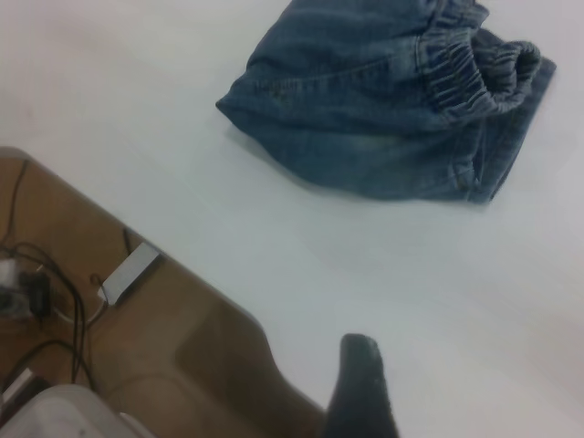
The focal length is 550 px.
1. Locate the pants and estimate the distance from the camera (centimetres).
(384, 99), 45.2 centimeters
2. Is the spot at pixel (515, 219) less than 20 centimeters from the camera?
No
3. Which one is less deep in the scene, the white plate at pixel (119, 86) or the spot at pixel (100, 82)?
Not found
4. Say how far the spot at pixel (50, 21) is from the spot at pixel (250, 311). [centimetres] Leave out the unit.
43.5
